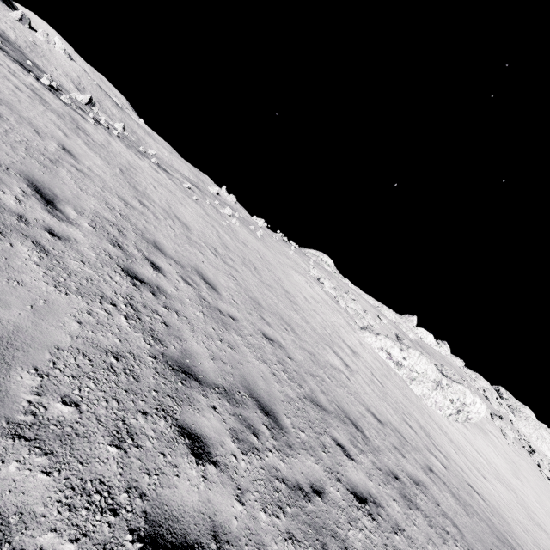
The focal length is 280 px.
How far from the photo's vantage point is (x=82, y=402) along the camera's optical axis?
8.57 ft

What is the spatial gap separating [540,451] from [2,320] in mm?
91585

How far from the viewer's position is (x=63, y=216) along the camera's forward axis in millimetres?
5059

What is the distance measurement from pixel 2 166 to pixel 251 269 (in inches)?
359

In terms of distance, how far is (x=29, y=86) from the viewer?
36.3ft

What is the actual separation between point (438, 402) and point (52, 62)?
87489 mm

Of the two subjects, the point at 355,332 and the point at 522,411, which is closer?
the point at 355,332

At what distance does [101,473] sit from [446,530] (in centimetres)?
854

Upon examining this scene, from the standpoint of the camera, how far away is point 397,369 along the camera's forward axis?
1930cm

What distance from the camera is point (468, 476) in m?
13.4

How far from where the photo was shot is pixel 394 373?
18.6 meters

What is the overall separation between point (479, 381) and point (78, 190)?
78.2 m

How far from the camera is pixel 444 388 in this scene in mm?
19531

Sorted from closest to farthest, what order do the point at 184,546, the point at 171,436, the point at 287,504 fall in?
the point at 184,546
the point at 171,436
the point at 287,504

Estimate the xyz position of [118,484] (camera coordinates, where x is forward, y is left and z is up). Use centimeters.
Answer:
(229, 130, -174)

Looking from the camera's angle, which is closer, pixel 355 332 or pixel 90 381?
pixel 90 381

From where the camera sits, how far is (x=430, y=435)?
1407 centimetres

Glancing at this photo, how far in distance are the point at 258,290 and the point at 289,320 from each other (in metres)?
1.78

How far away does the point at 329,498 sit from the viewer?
4305 mm

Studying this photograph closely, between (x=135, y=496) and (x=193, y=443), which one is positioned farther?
(x=193, y=443)

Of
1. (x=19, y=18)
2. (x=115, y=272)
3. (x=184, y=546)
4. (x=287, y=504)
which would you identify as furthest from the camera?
(x=19, y=18)

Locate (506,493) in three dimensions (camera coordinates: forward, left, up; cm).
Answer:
(1720, -1449, -1368)

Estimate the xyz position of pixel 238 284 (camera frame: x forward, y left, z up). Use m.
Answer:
(10.05, 1.33, -0.33)
